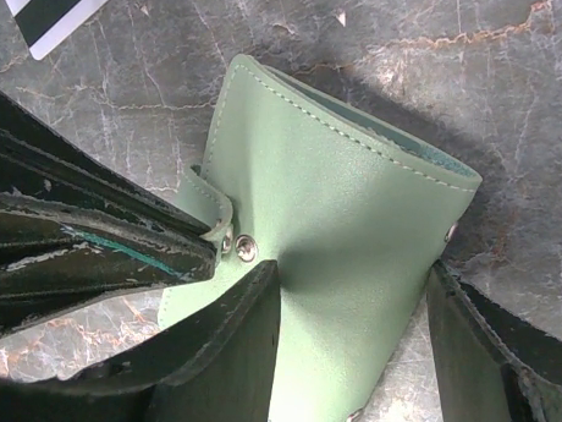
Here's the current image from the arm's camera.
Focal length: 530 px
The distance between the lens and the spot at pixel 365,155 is 0.127 metres.
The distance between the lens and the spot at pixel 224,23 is 0.165 metres.
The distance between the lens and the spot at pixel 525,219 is 0.130 metres.
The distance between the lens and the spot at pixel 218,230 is 0.153 metres.
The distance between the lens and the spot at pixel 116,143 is 0.205 metres.
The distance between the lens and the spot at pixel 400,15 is 0.134 metres.
